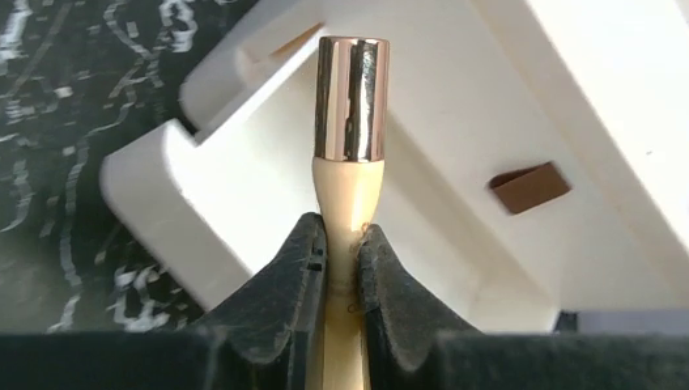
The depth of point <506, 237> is 0.323 m.
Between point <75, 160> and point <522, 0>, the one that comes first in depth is point <522, 0>.
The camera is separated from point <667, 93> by 0.342 m.
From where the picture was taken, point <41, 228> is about 0.319 m away.
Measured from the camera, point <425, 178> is 0.373 m away.
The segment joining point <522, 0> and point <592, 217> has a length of 0.127 m.
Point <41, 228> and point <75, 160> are 0.044 m apart.
